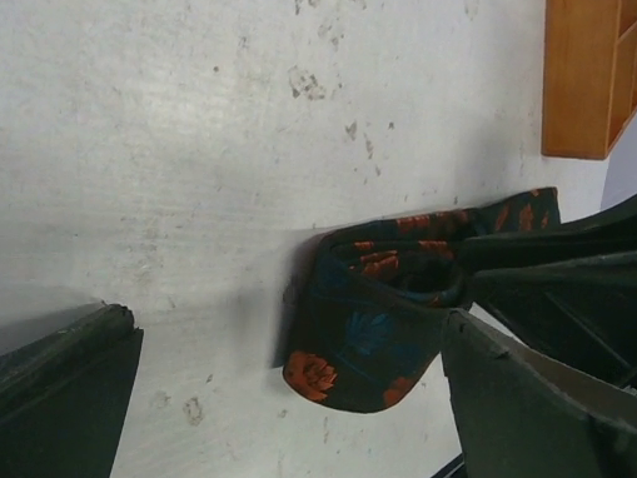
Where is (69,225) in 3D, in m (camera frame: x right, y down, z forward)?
(-0.064, -0.003, 0.137)

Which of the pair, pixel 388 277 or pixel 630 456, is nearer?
pixel 630 456

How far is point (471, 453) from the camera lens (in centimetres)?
12.1

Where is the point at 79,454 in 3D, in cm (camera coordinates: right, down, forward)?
(-5.0, 4.5, 10.9)

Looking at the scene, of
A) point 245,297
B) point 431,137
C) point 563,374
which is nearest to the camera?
point 563,374

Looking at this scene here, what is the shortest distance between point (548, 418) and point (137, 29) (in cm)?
13.2

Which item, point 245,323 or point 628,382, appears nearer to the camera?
point 245,323

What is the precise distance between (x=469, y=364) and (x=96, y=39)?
0.120m

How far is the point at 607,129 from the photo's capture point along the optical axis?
1.378 ft

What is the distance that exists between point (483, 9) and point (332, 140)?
16.2cm

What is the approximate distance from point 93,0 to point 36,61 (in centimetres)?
2.2

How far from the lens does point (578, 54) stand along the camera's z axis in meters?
0.408

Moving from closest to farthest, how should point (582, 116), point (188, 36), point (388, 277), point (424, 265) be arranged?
1. point (188, 36)
2. point (388, 277)
3. point (424, 265)
4. point (582, 116)

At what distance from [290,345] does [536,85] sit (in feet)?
1.021

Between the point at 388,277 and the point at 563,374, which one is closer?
the point at 563,374

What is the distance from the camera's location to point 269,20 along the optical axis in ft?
0.597

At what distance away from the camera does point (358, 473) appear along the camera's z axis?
28.8 centimetres

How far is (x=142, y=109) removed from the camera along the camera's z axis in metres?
0.149

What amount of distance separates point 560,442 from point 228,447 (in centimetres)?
14.8

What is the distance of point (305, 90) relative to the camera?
20.3 cm

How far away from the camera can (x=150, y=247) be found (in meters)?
0.158

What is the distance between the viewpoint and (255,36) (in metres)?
0.178

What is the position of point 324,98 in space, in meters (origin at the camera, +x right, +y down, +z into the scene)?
(0.002, -0.055, 0.213)
